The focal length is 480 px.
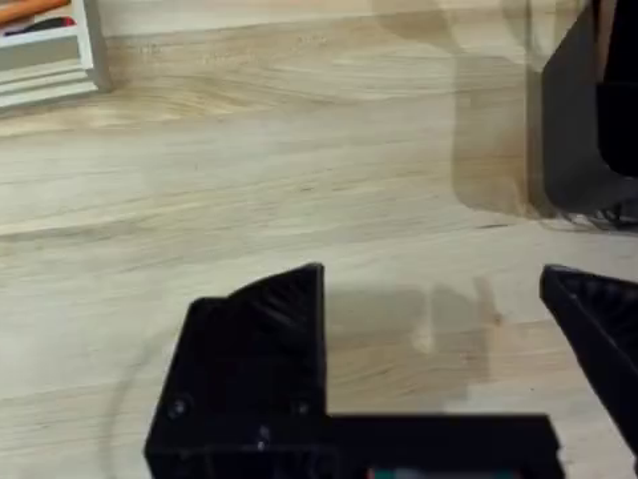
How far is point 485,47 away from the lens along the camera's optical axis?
1.631ft

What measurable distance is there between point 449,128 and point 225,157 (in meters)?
0.219

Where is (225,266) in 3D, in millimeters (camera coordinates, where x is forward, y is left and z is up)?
(433, 83, -24)

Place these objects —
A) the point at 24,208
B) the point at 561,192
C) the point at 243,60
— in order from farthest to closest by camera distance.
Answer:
the point at 243,60
the point at 24,208
the point at 561,192

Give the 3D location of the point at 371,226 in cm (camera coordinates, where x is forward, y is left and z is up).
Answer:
(44.7, -4.9, 1.2)

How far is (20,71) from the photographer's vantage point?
459 mm

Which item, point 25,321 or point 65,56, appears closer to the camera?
point 25,321

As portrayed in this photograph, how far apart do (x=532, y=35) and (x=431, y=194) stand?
212mm

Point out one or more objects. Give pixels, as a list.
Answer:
- utensil cup (605,107)

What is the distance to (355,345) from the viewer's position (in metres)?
0.421

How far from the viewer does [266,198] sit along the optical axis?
0.449 m

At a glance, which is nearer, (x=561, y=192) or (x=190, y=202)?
(x=561, y=192)

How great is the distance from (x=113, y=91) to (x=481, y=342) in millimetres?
415

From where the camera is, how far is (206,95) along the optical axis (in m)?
0.471

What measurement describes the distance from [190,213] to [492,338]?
11.55 inches

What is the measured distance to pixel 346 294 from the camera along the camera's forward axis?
431 millimetres

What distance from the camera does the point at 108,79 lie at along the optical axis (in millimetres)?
464

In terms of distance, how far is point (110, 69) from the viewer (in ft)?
1.553
